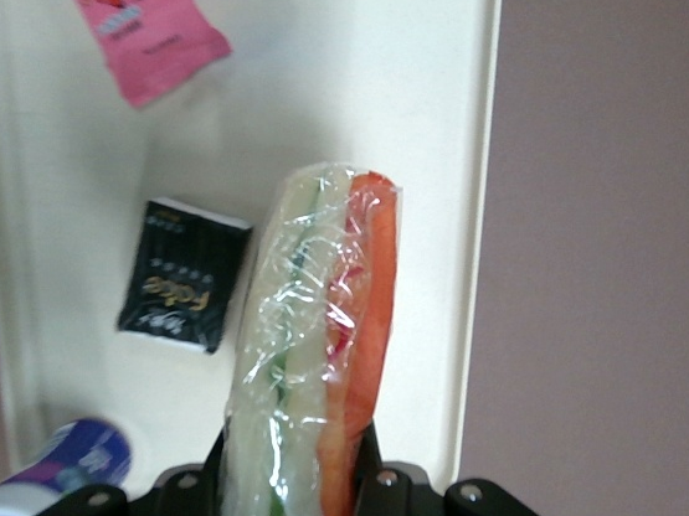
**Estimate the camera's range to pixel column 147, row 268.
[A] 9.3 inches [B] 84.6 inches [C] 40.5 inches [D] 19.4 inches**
[A] 9.3 inches

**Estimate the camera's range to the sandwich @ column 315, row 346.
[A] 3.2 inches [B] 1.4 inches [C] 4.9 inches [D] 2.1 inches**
[C] 4.9 inches

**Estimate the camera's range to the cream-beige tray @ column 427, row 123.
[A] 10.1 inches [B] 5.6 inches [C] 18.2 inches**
[A] 10.1 inches

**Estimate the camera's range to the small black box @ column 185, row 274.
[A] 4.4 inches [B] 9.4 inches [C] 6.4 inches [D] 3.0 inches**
[B] 9.4 inches

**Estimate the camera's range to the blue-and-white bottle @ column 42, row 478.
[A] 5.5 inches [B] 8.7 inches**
[B] 8.7 inches

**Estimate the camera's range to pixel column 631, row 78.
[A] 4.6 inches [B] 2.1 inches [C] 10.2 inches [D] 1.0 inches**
[C] 10.2 inches

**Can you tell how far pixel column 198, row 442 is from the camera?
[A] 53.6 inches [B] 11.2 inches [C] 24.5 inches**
[B] 11.2 inches

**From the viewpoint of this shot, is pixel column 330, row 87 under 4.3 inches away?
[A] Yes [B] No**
[B] No

